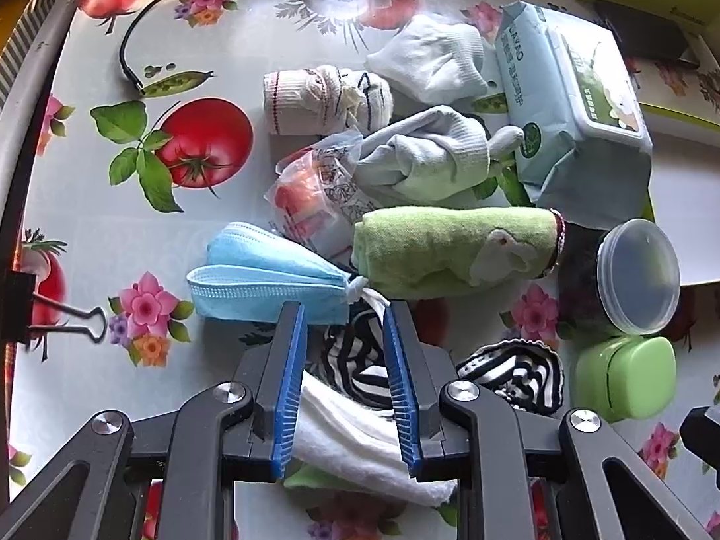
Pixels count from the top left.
Once the image is turned upside down by a half-turn rotation, is the blue face mask on the left or right of the white sock at (430, 59)?
Answer:
right
Which side of the white sock at (430, 59), right or left in the camera view, faces away from the blue face mask?
Answer:
right
Which of the white sock at (430, 59) or the blue face mask has the larger y coordinate if y increases upward in the image?
Answer:
the white sock
